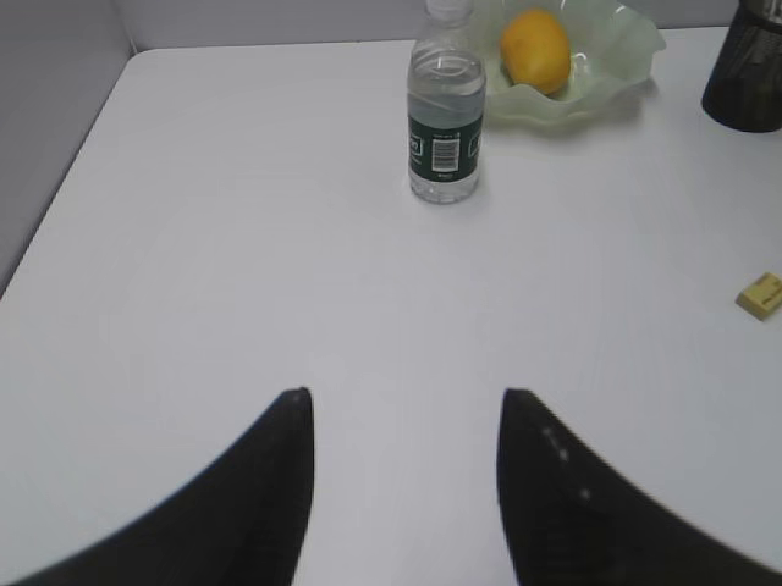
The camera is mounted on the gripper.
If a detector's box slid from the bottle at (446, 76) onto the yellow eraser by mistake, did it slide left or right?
right
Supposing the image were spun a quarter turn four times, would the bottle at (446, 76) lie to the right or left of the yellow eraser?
left
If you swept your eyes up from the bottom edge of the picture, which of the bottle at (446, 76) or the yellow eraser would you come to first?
the yellow eraser
